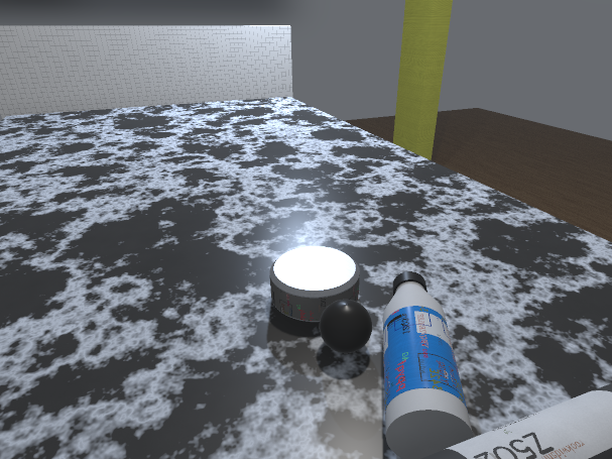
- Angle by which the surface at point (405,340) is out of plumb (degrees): 62 degrees
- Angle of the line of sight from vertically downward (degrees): 63 degrees
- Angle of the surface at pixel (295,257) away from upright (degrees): 90 degrees
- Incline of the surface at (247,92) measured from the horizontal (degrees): 90 degrees
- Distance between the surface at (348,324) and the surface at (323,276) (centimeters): 7 cm
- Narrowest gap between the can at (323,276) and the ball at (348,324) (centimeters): 1 cm
